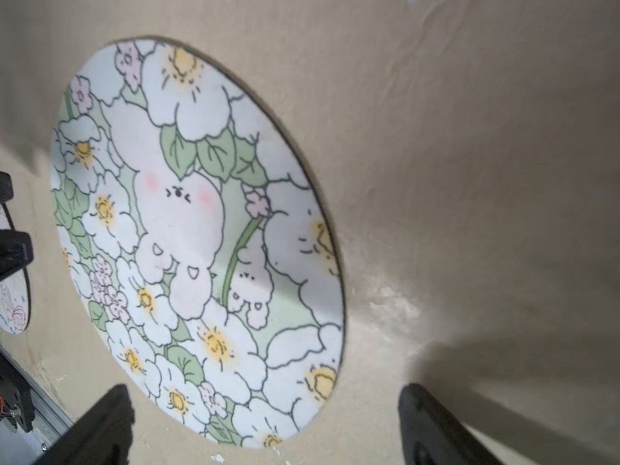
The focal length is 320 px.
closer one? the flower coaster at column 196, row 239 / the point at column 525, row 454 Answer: point at column 525, row 454
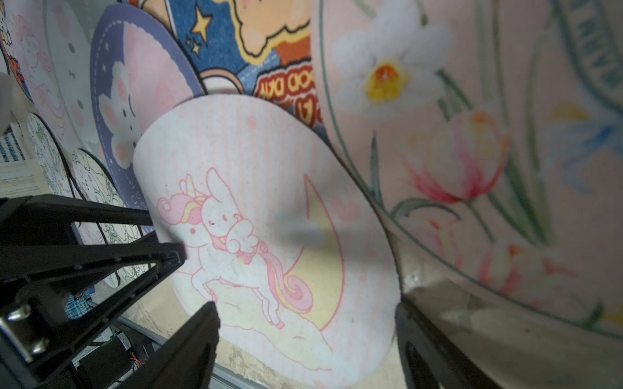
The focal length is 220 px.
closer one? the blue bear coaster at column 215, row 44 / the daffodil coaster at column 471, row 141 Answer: daffodil coaster
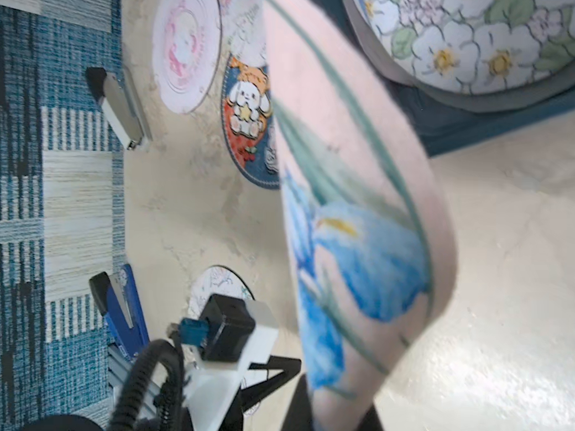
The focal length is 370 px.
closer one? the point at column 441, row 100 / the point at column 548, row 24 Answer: point at column 548, row 24
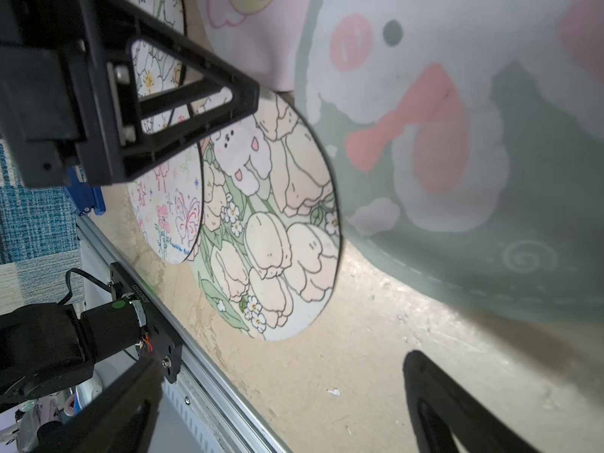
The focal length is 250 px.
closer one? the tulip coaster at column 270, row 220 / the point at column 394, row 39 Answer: point at column 394, row 39
